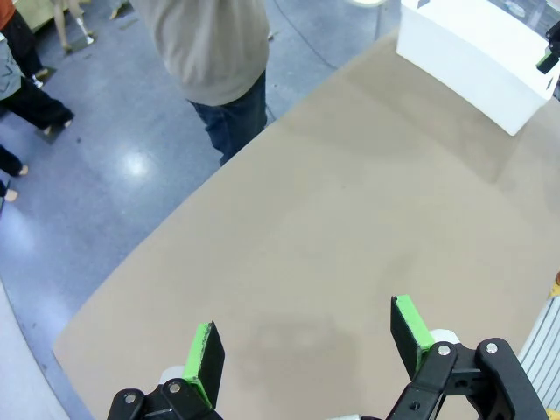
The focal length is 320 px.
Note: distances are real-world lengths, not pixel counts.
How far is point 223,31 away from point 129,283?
0.509 m

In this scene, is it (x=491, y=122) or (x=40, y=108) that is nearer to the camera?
(x=491, y=122)

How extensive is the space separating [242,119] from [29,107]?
1600 millimetres

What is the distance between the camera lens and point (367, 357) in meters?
0.417

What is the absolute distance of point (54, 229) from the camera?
1442 mm

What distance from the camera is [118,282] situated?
1.544 ft

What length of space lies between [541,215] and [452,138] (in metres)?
0.238

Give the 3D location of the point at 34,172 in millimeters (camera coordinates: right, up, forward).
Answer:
(-1657, 361, 1595)

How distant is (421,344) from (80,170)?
1.976m

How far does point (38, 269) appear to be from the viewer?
136.0 centimetres

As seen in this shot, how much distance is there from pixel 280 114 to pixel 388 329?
140.9 centimetres

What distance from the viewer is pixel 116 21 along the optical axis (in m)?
2.184

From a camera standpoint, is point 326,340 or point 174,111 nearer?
point 326,340

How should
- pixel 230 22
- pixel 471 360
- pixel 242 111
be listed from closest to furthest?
pixel 471 360, pixel 230 22, pixel 242 111

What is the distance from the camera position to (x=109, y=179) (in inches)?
60.33

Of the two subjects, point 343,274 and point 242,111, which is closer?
point 343,274

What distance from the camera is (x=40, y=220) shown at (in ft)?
4.817

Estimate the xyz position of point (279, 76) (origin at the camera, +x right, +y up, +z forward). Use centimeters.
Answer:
(-4.0, 88.8, 171.6)

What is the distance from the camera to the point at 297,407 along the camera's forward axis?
0.398 metres

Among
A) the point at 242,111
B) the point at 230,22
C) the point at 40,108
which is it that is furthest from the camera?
the point at 40,108

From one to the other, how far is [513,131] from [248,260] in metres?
0.594

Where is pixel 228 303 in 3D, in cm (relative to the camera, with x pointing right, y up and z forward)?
(-8.5, -11.2, 45.4)

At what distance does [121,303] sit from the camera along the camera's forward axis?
0.458 m
